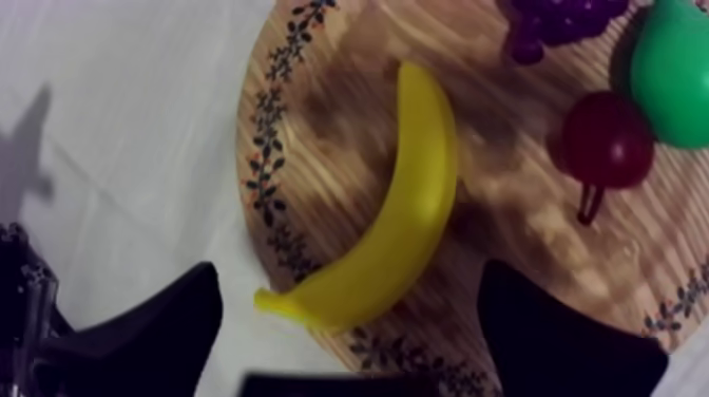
Prompt: Tell me how far into the scene the surface at (261, 189) sits, measured from the camera. Measure in millimetres.
Response: 225 mm.

Prompt: Tell me how far into the scene the surface at (370, 97) sits, measured from the camera. Measure in millimetres.
Response: 218 mm.

Prompt: Tell me how far into the scene the surface at (540, 133) sits, measured from the camera. Measure in millimetres.
Response: 198 mm.

Prompt: Tell me how far into the scene the surface at (125, 230) sits, measured from the camera. Measure in millimetres.
Response: 266 mm.

Prompt: Tell me how far into the scene the surface at (134, 262) sits, measured from the camera. Measure in millimetres.
Response: 264 mm.

Prompt: Tell me how far into the scene the surface at (193, 49) sits, measured from the camera. Measure in millimetres.
Response: 248 mm.

Prompt: Checking: how far is the surface at (574, 121) from my camera right now in millimetres?
Response: 161 mm, roughly.

